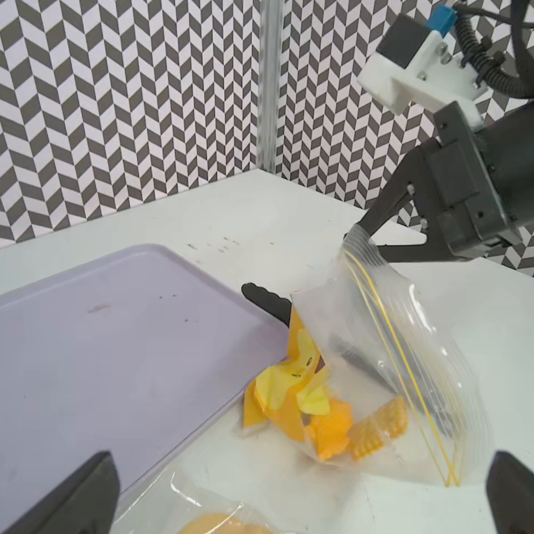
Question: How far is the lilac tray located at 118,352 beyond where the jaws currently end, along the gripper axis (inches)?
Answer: 8.3

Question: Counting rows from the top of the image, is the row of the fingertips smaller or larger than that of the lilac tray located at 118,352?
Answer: larger

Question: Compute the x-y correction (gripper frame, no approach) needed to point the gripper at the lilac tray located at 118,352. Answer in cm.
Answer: 15.4 left / 15.3 down

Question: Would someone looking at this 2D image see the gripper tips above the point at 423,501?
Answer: yes

